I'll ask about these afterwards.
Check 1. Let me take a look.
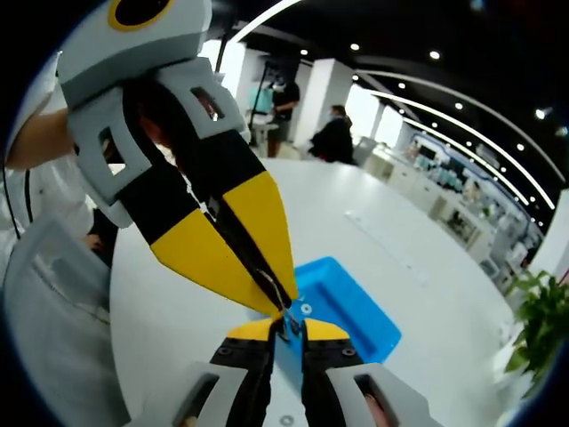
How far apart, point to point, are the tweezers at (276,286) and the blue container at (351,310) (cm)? Somewhere around 24.0 cm.
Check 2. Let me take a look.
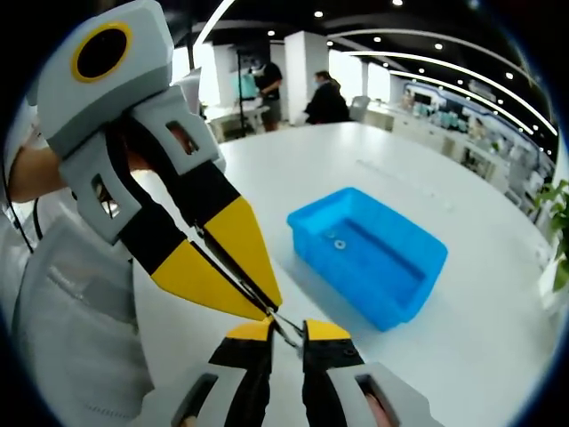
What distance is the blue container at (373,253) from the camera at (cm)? Roughly 23.4 cm.
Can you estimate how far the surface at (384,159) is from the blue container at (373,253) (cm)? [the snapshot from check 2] That's roughly 41.4 cm.
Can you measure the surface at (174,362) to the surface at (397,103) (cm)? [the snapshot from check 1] Estimated: 578.9 cm.
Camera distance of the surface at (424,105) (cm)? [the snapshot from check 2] Somewhere near 283.9 cm.
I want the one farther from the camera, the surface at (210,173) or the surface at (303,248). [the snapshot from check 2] The surface at (303,248) lies farther out.
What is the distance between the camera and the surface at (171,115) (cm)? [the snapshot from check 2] The depth is 6.9 cm.
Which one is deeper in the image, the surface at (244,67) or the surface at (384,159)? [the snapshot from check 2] The surface at (244,67) is the farther one.
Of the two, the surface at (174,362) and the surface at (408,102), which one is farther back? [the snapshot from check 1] Probably the surface at (408,102).
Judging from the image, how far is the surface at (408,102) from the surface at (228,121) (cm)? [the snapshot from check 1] Just about 534.2 cm.
